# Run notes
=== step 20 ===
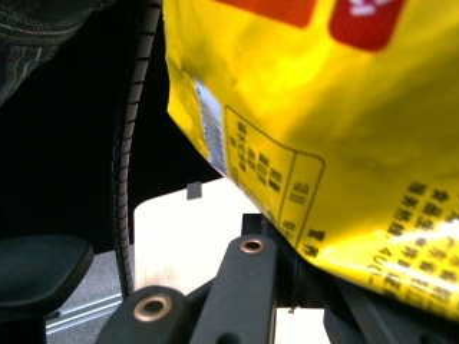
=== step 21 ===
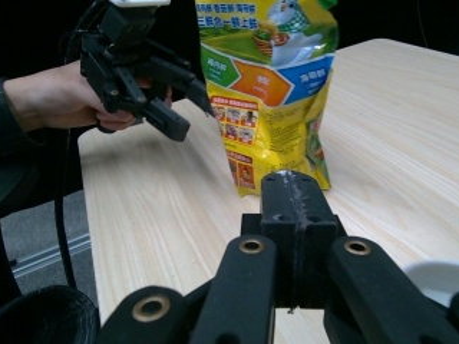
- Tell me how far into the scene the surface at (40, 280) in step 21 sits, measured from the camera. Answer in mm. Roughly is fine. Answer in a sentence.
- It's about 1130 millimeters away.
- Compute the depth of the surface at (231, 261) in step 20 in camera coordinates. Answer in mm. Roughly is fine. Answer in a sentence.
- The surface at (231, 261) in step 20 sits about 72 millimeters away.
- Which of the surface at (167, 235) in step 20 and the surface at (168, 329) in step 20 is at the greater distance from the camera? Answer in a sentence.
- The surface at (167, 235) in step 20 is more distant.
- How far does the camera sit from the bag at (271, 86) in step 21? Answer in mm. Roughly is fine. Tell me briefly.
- Looks like 219 millimeters.
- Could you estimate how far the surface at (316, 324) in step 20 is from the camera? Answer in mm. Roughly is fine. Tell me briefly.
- About 233 millimeters from the camera.
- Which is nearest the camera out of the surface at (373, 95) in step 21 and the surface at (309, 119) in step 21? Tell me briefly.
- Looks like the surface at (309, 119) in step 21.
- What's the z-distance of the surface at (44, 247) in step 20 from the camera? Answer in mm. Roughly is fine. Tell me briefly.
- About 313 millimeters from the camera.
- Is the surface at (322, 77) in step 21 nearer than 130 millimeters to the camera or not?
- no
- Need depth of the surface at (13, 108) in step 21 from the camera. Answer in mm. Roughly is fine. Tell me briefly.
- 338 millimeters or so.
